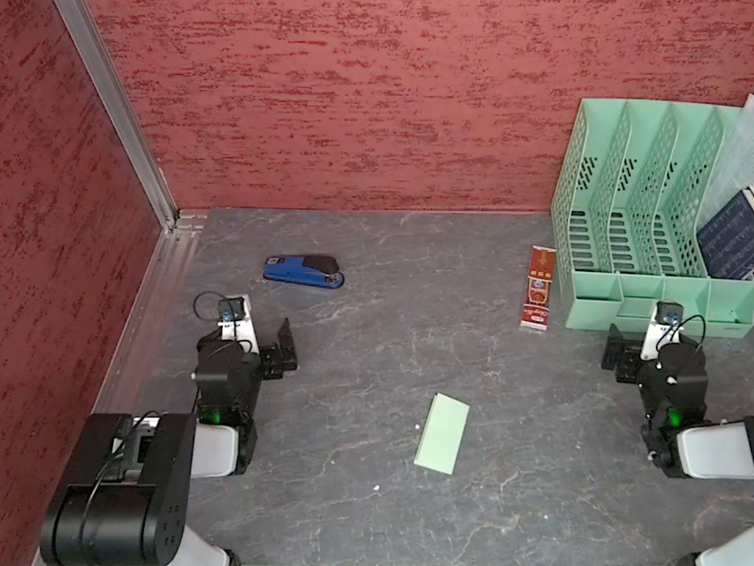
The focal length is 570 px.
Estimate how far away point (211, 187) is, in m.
1.230
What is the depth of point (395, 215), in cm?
123.9
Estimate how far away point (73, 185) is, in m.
0.940
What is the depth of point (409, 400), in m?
0.956
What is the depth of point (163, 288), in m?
1.158
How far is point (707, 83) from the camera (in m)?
1.025
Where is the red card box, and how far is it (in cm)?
(536, 305), 106.8 cm
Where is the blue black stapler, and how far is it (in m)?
(301, 269), 1.086 m
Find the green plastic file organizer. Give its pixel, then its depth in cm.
(629, 204), 122.1 cm
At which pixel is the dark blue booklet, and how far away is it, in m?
(735, 239), 1.018 m
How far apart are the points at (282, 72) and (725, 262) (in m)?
0.864
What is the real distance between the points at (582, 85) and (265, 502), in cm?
87.2
